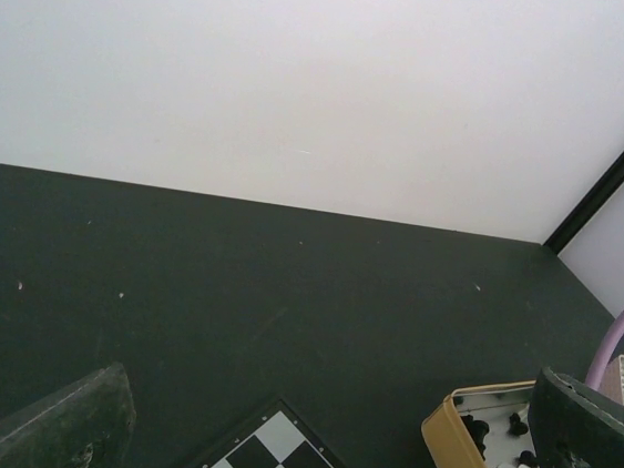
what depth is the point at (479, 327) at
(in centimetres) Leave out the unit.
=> 60.3
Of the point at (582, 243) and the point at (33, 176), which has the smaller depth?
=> point at (33, 176)
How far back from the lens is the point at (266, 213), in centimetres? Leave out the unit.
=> 64.0
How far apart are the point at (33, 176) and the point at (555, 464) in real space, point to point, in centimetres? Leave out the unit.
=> 60.0
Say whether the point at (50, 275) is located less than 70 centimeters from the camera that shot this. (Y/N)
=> Y
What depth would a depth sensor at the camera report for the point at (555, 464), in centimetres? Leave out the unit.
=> 8.1
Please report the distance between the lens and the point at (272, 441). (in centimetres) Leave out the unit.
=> 35.4
